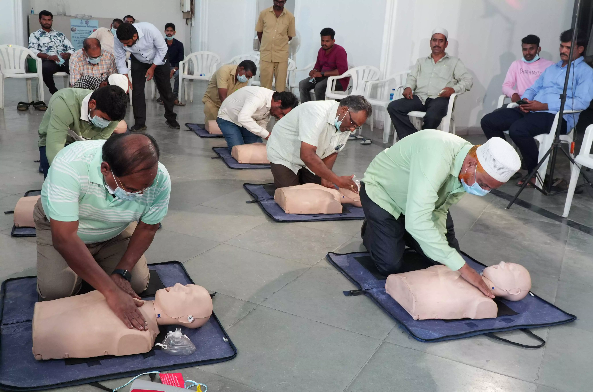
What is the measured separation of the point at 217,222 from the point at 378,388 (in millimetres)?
1902

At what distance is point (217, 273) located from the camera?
9.26 feet

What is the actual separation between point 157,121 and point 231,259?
14.5ft

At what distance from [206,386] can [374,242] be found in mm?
1396

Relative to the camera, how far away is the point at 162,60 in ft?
20.6

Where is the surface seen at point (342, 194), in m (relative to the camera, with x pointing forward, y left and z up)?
(4.08, -0.37, 0.02)

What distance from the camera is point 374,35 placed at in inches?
292

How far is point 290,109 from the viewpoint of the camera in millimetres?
4535

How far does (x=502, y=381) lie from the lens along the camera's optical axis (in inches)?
82.3

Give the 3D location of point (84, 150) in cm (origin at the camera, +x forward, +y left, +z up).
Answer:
(202, 84, 18)

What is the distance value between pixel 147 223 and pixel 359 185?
2153 mm

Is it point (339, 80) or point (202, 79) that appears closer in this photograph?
point (339, 80)

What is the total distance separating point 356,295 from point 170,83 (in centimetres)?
475

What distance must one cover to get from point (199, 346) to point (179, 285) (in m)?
0.28

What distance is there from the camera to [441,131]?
8.38 feet

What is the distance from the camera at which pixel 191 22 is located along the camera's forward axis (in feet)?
41.5

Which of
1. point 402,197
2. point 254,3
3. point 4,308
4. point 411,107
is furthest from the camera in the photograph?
point 254,3

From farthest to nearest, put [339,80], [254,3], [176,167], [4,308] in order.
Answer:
[254,3], [339,80], [176,167], [4,308]

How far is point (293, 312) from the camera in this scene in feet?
8.15

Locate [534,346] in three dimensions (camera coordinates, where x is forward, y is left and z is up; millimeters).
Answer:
(2344, -1099, -694)

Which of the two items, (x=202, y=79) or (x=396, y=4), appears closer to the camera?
(x=396, y=4)

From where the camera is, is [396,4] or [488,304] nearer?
[488,304]

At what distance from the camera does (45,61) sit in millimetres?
7598
